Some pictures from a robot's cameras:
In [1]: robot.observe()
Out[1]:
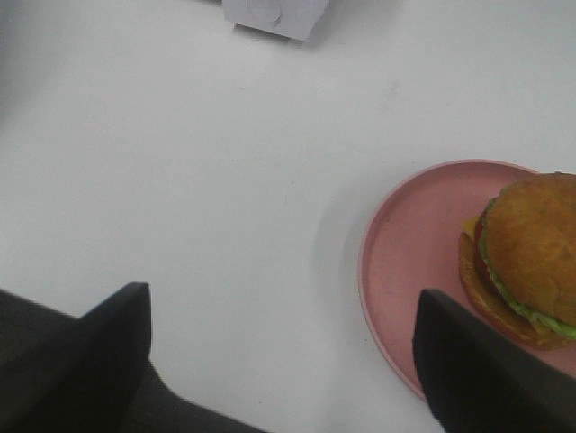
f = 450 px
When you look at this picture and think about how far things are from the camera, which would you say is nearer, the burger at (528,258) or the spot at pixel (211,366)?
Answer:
The burger at (528,258)
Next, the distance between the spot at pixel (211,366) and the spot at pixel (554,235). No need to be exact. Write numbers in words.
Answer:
Twenty-four centimetres
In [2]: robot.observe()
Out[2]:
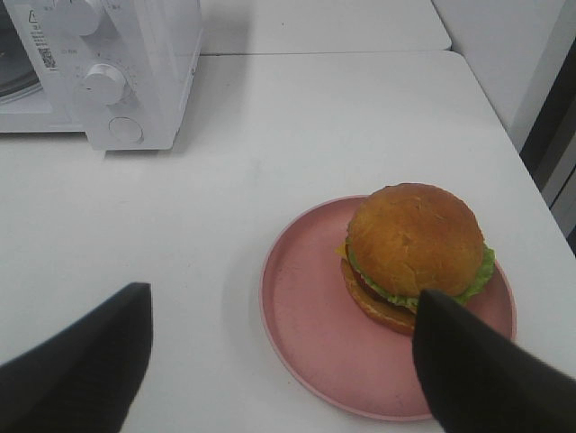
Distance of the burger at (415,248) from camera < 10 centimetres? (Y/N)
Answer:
N
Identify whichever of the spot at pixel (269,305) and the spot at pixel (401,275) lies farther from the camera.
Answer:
The spot at pixel (269,305)
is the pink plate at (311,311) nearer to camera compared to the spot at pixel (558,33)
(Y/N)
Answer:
Y
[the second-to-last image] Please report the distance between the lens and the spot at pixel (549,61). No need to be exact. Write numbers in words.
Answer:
Forty-seven centimetres
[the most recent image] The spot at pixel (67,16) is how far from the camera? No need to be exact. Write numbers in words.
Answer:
Thirty-nine centimetres
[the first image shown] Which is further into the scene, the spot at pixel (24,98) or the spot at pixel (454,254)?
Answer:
The spot at pixel (24,98)
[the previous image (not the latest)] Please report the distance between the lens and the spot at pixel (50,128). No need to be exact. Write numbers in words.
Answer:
Forty-two centimetres
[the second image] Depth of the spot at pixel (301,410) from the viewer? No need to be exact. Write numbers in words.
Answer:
Thirty-four centimetres
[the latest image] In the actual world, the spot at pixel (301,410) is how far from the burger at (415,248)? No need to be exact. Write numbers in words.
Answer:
Fifteen centimetres
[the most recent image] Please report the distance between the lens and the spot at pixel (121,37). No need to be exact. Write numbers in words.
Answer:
Forty-two centimetres
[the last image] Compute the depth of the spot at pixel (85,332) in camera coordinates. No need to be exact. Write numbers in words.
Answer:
Eight centimetres
